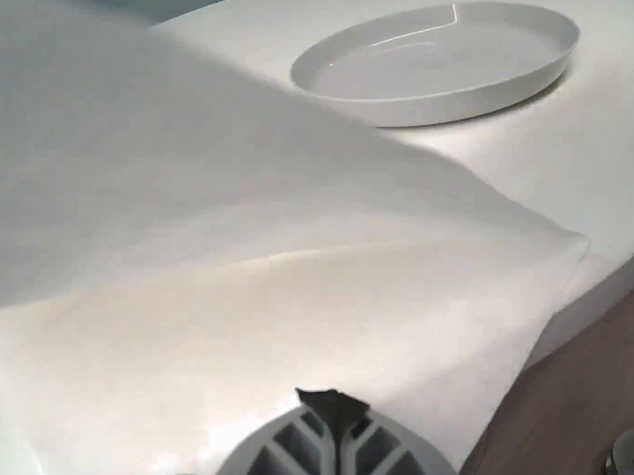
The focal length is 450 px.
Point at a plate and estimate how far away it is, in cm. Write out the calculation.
Location: (434, 62)
Edges: (300, 87), (578, 41)
Size in the image = sqrt((578 - 300)^2 + (87 - 41)^2) = 282 px
Actual size ≈ 17.9 cm
Depth = focal length * actual size / size in the image = 450 * 17.9 / 282 = 28.6 cm
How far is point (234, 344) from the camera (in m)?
0.154
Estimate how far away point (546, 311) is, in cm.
13.6
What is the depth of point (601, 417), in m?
0.817
